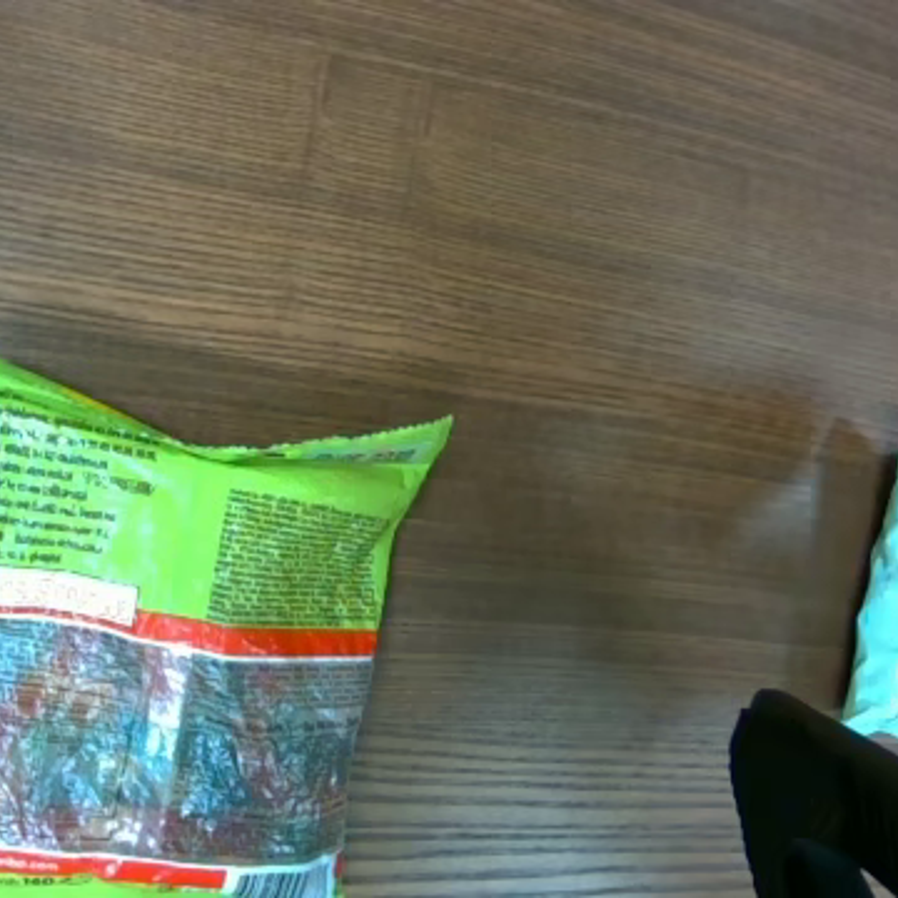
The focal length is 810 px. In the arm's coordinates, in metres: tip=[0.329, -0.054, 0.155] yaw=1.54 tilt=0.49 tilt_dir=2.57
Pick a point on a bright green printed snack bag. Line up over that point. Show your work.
Bright green printed snack bag: pixel (168, 564)
Going straight down, the gripper lands at: (197, 551)
Gap right in the image: about -0.008 m
Gap up in the image: about -0.003 m
Image right, in the arm's axes = (cos(yaw), sin(yaw)) = (cos(1.54), sin(1.54)) = (0.031, 1.000)
Image up, in the arm's axes = (-sin(yaw), cos(yaw)) = (-1.000, 0.031)
Move = gap right * image right + gap up * image up = -0.008 * (0.031, 1.000) + (-0.003) * (-1.000, 0.031) = (0.003, -0.008) m
New position = tip + move = (0.329, -0.054) + (0.003, -0.008) = (0.332, -0.062) m
Length of the move = sqrt(0.003^2 + (-0.008)^2) = 0.009 m
Lined up to begin with (within 0.02 m)? 0.009 < 0.02, so yes
